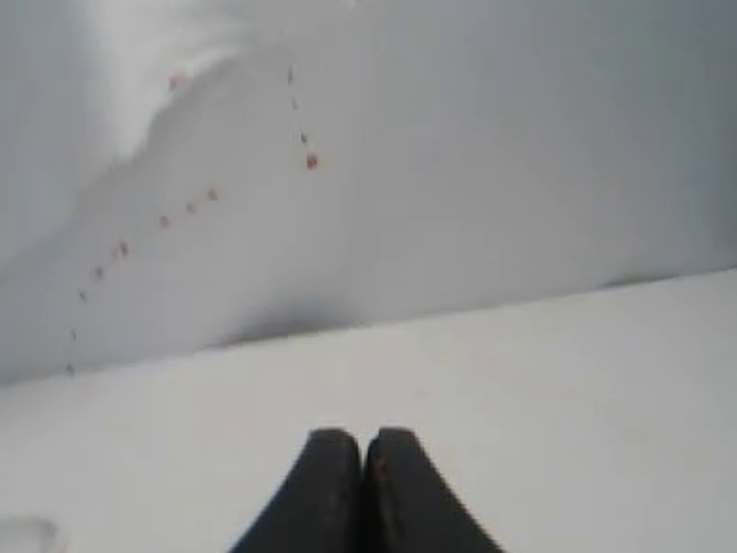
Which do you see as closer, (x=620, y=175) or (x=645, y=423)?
(x=645, y=423)

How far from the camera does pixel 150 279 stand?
72.2 centimetres

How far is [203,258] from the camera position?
718 millimetres

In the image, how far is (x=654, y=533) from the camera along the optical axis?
45.3 centimetres

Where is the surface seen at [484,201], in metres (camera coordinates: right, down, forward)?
(0.087, -0.056, 0.707)

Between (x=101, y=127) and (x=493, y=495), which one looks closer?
(x=493, y=495)

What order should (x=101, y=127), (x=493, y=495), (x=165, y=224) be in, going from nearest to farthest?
(x=493, y=495)
(x=101, y=127)
(x=165, y=224)

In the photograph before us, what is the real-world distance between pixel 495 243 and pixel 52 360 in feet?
1.194

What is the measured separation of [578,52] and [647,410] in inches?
10.28

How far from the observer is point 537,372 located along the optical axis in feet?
2.048

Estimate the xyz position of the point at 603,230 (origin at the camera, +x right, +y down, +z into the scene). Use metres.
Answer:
(0.178, -0.035, 0.715)

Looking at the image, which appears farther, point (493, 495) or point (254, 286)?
point (254, 286)

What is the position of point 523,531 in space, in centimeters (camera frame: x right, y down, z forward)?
(7.8, 12.8, 47.0)

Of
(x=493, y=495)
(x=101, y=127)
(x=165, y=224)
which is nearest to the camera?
(x=493, y=495)

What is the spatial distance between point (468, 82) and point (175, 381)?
12.18 inches

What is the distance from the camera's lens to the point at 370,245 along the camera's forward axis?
718mm

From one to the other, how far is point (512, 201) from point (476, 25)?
13.3cm

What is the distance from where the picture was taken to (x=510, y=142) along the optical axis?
0.690 metres

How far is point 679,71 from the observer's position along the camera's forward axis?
670mm

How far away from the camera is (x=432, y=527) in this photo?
8.9 cm

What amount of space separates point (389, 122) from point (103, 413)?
296 mm

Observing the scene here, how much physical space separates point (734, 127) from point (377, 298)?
289 millimetres

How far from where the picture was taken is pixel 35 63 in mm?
624
